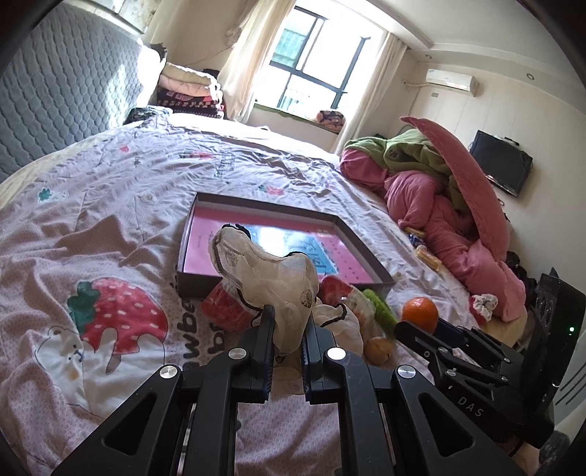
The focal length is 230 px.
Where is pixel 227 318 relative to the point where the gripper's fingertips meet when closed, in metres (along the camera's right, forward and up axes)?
(-0.053, 0.054, -0.022)

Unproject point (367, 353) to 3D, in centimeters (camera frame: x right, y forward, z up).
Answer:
(9.2, 23.8, -12.1)

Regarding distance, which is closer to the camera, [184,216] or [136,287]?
[136,287]

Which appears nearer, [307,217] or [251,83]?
[307,217]

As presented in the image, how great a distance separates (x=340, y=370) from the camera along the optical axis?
0.069 m

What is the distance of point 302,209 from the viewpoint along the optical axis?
46.5 centimetres

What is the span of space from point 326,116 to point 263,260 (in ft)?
10.582

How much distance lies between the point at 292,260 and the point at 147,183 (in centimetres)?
40.9

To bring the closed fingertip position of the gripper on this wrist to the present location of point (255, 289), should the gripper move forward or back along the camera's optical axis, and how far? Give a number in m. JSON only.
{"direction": "back", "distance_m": 0.023}

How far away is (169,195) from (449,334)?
473mm

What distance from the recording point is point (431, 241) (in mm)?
672

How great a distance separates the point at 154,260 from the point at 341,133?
10.504ft

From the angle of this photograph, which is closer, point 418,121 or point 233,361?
point 233,361

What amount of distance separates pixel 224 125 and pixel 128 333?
57.77 inches

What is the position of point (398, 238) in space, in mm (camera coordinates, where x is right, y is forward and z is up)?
(321, 611, 38)

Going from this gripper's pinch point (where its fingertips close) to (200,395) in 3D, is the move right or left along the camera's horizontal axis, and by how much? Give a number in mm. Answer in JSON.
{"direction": "left", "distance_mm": 26}

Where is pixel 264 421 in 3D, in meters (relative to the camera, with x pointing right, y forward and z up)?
(-0.020, 0.146, -0.139)

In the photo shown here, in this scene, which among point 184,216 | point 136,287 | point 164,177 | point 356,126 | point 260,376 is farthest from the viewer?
point 356,126

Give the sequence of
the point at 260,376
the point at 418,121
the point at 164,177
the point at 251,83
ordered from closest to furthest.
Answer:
the point at 260,376, the point at 164,177, the point at 418,121, the point at 251,83

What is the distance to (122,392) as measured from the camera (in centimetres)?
11.5

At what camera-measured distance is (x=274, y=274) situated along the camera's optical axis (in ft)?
0.369

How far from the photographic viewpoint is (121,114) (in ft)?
2.534

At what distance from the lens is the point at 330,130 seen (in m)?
2.836

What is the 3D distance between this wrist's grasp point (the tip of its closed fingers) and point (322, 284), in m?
0.130

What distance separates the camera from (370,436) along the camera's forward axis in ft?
0.129

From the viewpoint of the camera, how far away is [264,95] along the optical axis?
2856 millimetres

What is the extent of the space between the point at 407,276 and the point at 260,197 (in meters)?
0.378
